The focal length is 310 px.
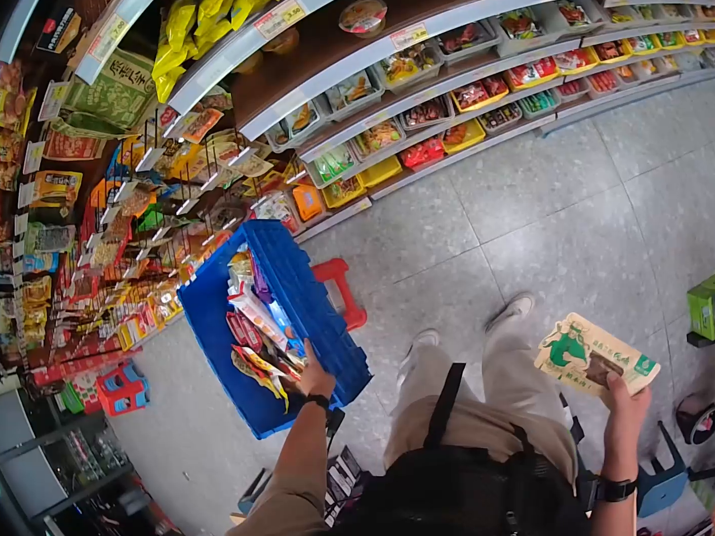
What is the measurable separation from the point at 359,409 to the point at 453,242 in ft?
3.532

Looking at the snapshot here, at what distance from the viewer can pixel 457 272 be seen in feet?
4.625

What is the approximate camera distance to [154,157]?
57.7cm

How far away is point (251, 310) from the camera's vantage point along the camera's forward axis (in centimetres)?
84.5

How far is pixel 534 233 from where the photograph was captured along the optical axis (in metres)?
1.265

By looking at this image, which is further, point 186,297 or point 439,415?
point 186,297

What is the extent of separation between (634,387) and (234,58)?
757mm

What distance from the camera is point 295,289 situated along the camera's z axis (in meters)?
0.903

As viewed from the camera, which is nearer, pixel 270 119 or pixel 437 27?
pixel 437 27

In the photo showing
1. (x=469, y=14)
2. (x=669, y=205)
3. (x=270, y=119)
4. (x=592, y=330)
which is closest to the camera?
(x=592, y=330)

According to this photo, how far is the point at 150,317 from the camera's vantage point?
78.11 inches

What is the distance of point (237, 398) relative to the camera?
963 mm

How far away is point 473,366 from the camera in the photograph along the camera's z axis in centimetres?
142.0

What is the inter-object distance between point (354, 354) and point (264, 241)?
0.443m

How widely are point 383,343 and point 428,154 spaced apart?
96.1cm

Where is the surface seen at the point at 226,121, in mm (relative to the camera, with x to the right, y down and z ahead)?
(-390, -406, 767)

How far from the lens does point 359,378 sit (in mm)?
906

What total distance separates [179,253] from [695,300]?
8.909 feet

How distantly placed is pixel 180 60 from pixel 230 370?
0.907m

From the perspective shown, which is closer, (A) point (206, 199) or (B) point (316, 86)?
(B) point (316, 86)

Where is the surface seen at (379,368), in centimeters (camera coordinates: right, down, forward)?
(10.8, 55.4, 166.9)

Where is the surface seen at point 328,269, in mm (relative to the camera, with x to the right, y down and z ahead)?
(-150, 10, 1597)

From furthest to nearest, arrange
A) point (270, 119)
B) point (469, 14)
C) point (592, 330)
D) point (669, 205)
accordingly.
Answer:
point (669, 205), point (270, 119), point (469, 14), point (592, 330)
